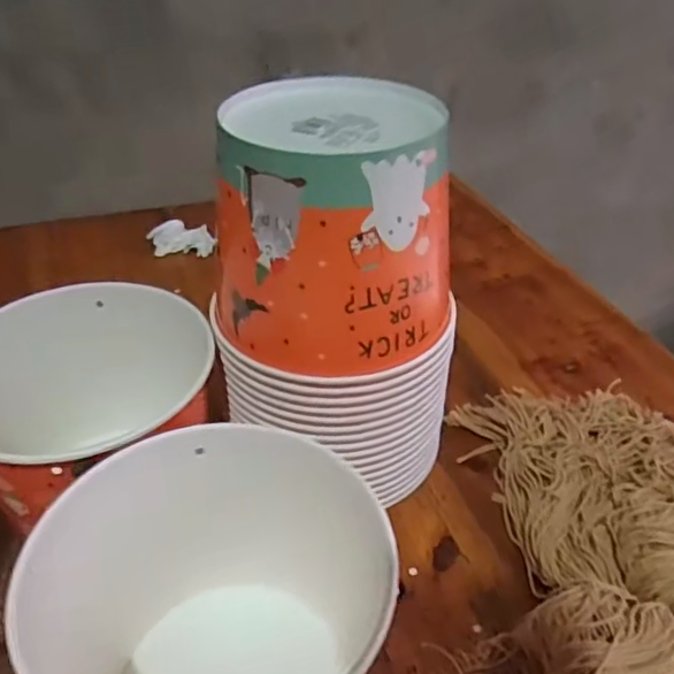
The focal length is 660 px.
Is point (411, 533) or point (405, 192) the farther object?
point (411, 533)

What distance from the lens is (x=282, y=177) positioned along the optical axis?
0.338 m

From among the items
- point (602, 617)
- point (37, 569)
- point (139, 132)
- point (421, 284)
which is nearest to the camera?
point (37, 569)

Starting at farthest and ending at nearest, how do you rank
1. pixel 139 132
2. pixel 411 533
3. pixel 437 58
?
pixel 437 58, pixel 139 132, pixel 411 533

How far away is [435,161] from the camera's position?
35.8 cm

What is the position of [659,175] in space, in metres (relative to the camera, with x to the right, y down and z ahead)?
(0.538, -0.270, 1.107)

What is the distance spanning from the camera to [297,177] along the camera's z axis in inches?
13.20

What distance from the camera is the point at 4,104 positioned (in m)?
0.758

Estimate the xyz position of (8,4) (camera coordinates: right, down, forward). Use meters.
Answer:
(-0.344, -0.349, 0.695)

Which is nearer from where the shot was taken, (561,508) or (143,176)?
(561,508)

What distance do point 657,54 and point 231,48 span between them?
0.630 meters

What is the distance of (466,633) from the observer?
0.406 m

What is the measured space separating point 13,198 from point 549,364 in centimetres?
65.5

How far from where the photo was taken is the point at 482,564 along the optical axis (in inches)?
17.40

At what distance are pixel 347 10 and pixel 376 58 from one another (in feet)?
0.224

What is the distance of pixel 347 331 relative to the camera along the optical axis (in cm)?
38.2

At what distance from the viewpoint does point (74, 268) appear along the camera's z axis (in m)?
0.734

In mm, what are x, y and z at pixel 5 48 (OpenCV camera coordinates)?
(-363, -315, 724)

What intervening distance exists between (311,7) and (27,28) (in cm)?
31.4

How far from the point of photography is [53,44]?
72.1cm

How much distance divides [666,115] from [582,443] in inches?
31.23

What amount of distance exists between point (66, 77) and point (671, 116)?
2.916ft

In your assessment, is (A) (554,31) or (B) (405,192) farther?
(A) (554,31)
